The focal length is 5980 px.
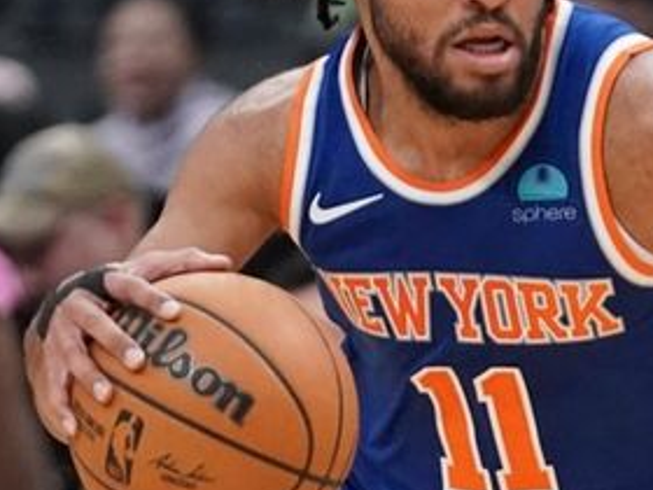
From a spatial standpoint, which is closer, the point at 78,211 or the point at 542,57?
the point at 542,57

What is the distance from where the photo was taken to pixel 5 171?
1514 cm

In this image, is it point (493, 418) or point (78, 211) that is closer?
point (493, 418)

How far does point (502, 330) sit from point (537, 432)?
189 millimetres

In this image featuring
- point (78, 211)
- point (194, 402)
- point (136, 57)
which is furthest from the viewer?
point (136, 57)

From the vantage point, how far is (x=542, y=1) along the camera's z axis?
9.25 metres

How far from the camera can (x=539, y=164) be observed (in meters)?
9.12

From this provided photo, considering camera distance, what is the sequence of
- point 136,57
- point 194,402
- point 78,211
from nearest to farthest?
point 194,402 → point 78,211 → point 136,57

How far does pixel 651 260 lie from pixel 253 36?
14.5 m

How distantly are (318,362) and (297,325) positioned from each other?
7 cm

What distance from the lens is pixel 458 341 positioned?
9201 mm

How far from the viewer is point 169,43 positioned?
18671 millimetres

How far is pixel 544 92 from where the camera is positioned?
922 cm

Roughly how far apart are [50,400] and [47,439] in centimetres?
429

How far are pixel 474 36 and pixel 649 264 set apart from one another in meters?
0.46

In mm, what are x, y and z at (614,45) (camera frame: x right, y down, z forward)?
(447, -309, 9265)

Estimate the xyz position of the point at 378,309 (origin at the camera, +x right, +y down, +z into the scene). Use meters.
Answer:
(0.08, 0.10, 9.36)

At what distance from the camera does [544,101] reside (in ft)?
30.2

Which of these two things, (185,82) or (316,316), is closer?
(316,316)

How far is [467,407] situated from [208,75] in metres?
13.0

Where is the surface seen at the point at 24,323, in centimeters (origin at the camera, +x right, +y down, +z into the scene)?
(-70, 18, 1391)

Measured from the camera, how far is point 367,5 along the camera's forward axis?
9.62 metres

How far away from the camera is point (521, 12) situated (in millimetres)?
9158
